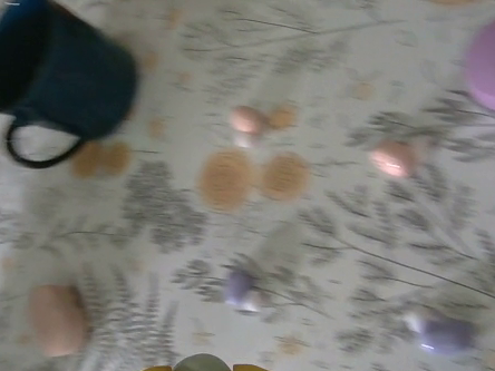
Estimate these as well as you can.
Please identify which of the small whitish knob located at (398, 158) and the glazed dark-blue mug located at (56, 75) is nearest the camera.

It looks like the small whitish knob is nearer.

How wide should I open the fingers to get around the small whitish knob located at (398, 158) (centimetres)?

Somewhere near 1.7 centimetres.

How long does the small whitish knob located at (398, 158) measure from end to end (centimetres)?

It's about 2.7 centimetres long.

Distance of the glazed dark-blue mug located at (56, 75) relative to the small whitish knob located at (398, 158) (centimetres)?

About 21.4 centimetres apart.

